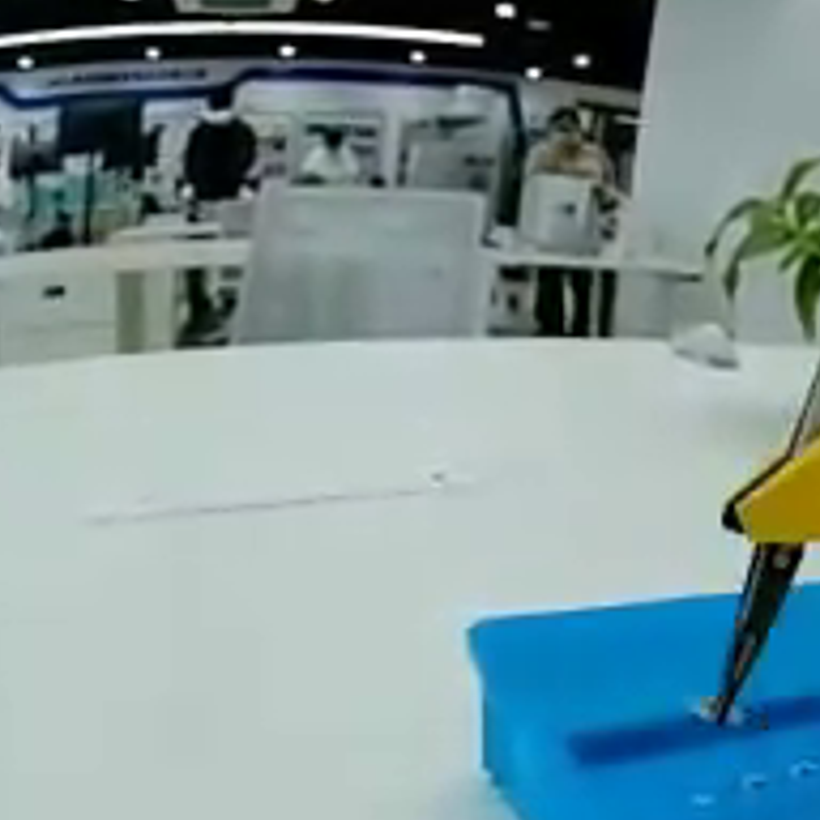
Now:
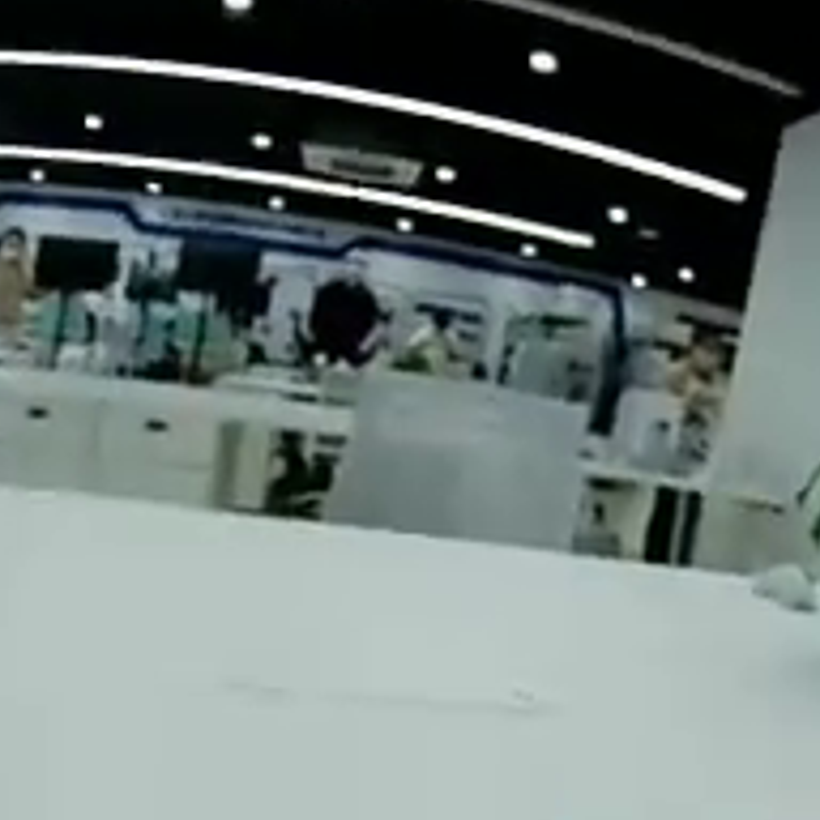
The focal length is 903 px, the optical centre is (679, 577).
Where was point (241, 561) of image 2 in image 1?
[145, 401]
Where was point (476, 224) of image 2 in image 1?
[360, 38]
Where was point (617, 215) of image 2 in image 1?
[505, 11]
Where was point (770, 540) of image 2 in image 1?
[690, 307]
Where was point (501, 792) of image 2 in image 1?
[421, 574]
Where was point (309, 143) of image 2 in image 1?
out of view
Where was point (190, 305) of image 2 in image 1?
[76, 169]
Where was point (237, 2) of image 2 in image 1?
out of view
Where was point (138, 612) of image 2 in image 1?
[44, 466]
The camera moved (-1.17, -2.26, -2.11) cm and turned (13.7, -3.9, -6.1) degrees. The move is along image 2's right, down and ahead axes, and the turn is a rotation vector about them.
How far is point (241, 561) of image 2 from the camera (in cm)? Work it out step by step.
Same point in image 1: (145, 401)
Lens distortion: too large to triangulate
Depth by eye ~ 83.2 cm
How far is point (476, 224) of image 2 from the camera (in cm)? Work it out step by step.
Same point in image 1: (360, 38)
Lens distortion: too large to triangulate
Depth by eye ~ 489.7 cm
